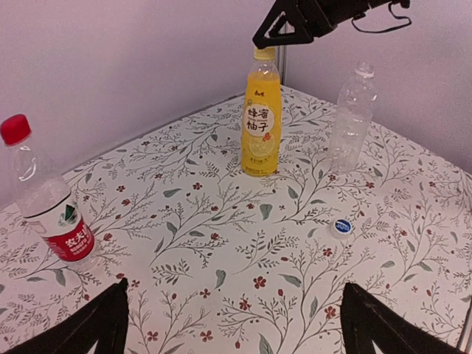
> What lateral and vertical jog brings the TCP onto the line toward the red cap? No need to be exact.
20 cm to the left, then 5 cm up
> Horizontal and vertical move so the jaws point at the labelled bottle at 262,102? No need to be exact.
4 cm to the right, then 3 cm up
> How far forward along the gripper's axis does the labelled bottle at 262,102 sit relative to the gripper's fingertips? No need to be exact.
about 30 cm
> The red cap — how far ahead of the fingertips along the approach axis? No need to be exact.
about 11 cm
